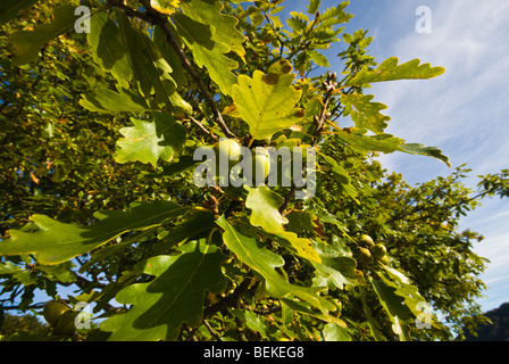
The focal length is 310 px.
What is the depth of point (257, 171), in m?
0.20
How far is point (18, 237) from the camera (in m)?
0.16
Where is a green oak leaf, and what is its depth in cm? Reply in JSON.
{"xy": [168, 295], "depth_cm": 16.8}
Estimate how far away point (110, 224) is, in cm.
18.5
